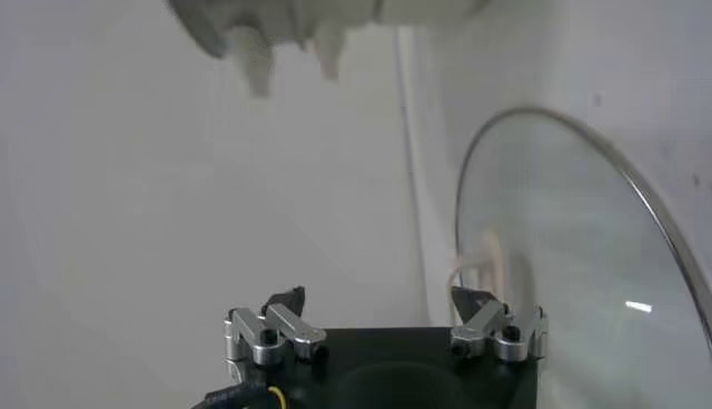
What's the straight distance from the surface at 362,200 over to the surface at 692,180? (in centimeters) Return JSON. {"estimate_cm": 47.5}
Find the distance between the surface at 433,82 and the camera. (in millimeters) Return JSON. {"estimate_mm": 442}
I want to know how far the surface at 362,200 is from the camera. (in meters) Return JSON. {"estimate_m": 0.606}
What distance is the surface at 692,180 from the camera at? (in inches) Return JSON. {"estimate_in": 5.9}
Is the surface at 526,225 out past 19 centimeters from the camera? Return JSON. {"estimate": true}
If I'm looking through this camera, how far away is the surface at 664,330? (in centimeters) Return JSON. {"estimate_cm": 17.3}
